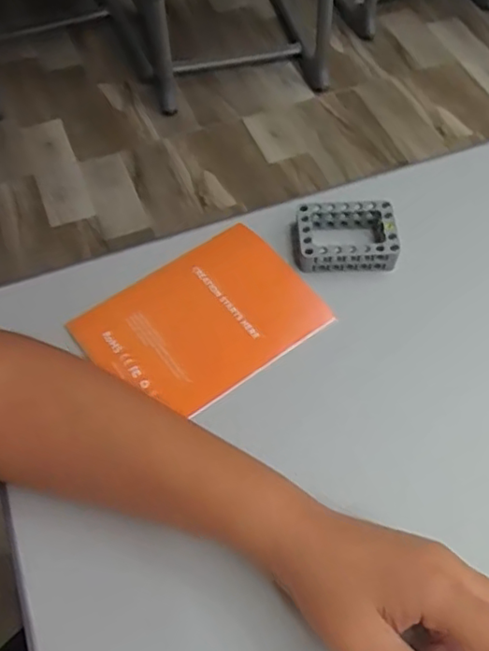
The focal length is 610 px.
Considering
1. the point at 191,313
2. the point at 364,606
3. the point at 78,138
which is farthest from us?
the point at 78,138

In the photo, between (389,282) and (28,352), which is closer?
(28,352)

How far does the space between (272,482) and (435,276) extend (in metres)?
0.22

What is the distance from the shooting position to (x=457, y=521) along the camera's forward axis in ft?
1.37

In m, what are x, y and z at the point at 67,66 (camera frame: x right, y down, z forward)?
(-0.429, -0.626, 1.523)

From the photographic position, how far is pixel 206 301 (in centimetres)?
42.4

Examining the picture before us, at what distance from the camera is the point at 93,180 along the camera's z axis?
132.9 centimetres

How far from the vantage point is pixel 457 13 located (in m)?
1.51

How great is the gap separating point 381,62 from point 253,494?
1.42 m

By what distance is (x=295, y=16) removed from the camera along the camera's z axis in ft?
4.67

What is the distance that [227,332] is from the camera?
412 millimetres

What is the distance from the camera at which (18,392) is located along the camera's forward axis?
1.073 feet

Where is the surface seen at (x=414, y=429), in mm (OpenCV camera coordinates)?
(126, 77, 449)

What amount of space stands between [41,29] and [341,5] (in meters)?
0.73

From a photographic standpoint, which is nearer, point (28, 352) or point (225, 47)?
point (28, 352)

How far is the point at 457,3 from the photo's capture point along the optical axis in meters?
1.53

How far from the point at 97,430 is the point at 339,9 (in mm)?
1419

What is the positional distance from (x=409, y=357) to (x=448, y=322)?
3.8cm

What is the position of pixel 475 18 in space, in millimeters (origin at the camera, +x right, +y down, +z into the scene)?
(552, -732, 1503)

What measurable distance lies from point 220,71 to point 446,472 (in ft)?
4.22

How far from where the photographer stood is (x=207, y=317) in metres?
0.42

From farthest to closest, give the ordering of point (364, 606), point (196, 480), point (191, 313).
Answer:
point (191, 313), point (196, 480), point (364, 606)

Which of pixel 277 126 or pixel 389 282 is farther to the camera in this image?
pixel 277 126
